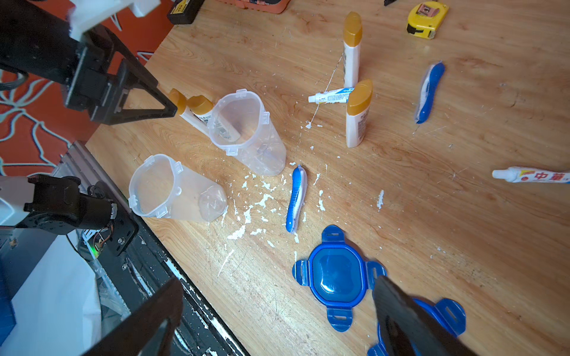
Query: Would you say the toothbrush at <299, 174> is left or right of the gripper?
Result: Going by the photo, right.
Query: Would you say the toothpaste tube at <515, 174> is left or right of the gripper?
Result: Going by the photo, right.
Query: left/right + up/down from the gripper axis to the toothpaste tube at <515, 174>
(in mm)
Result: The gripper should go 300 mm to the right and 27 mm down.
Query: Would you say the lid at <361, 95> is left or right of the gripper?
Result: Going by the photo, right.
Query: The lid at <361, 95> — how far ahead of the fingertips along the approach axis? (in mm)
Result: About 191 mm, forward only.
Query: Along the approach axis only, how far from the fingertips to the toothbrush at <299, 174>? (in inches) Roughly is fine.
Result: Something like 10 in.
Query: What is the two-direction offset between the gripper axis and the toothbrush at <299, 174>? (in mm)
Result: The sideways and vertical offset from the gripper's axis to the toothbrush at <299, 174> is 33 mm to the right and 68 mm down.
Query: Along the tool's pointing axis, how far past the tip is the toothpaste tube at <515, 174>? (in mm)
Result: About 167 mm along the axis.
